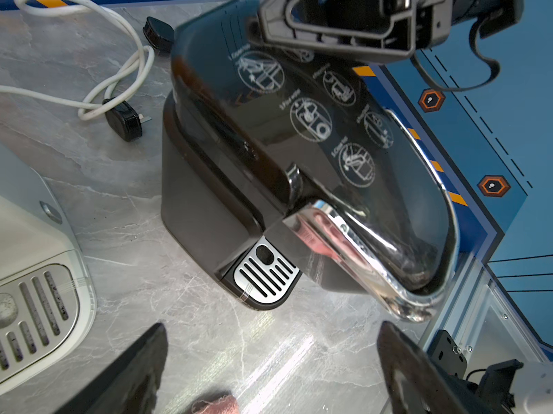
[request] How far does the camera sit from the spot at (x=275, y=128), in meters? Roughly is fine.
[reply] about 0.12 meters
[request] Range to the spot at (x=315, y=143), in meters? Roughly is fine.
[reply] about 0.13 meters
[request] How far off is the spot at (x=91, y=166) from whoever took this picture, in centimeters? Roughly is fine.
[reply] about 28 centimeters
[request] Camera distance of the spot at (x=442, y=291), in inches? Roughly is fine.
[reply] about 5 inches
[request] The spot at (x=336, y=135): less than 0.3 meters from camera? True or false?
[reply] true
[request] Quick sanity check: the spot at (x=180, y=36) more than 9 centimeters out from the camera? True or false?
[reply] true
